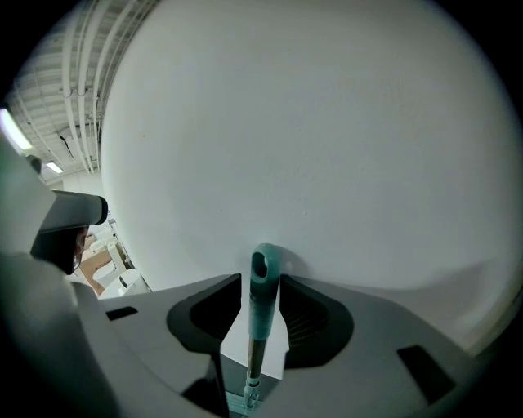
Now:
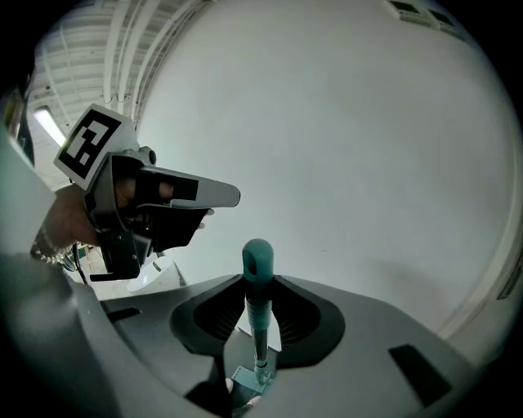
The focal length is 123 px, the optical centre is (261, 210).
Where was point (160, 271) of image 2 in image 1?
[127, 286]
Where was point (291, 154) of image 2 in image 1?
[226, 108]
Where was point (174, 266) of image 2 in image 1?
[141, 279]
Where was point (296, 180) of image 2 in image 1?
[239, 172]
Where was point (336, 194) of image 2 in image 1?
[356, 215]
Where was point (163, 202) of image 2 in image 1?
moved
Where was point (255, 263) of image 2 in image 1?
on the gripper
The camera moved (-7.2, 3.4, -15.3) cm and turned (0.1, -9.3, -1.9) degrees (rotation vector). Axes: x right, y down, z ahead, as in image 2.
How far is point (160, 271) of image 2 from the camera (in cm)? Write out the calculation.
In image 1: (127, 286)
Lens distortion: too large to triangulate
Depth by eye: about 112.2 cm
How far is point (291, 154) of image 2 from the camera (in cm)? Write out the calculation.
In image 1: (226, 108)
Lens distortion: too large to triangulate
Depth by eye: about 23.4 cm
